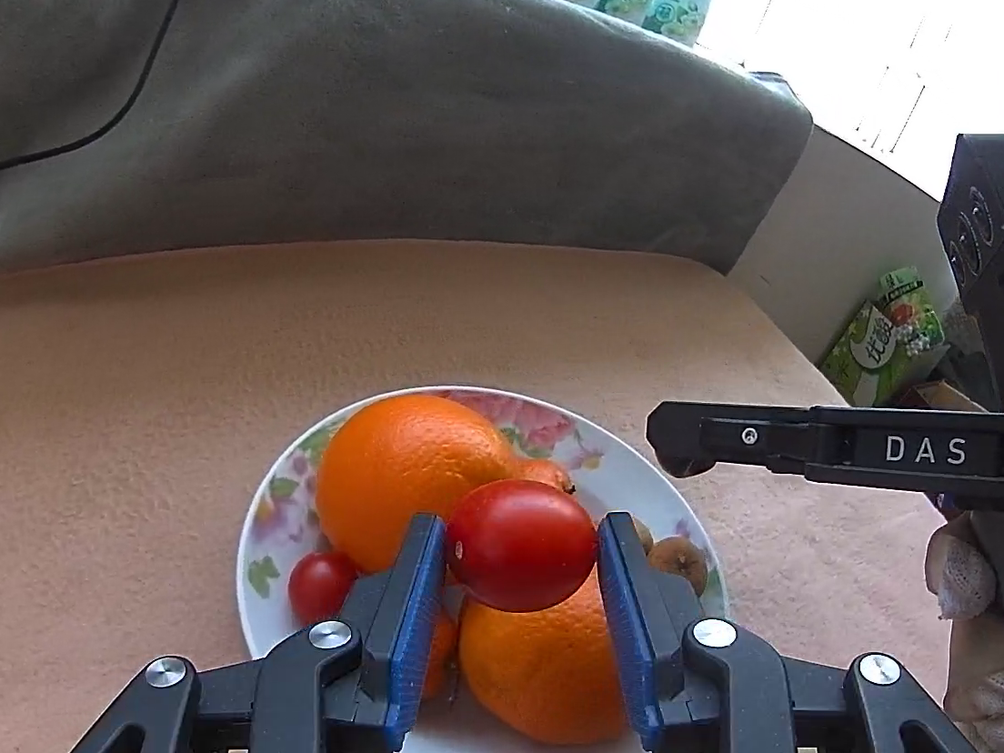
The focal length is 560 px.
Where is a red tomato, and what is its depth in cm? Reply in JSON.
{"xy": [520, 541], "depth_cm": 11.2}
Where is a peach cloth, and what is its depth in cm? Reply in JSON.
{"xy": [45, 409], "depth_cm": 19.0}
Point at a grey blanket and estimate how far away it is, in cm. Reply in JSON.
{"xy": [323, 94], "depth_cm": 24.9}
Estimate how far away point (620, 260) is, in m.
0.44
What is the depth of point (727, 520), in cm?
27.5
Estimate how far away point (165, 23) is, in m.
0.19
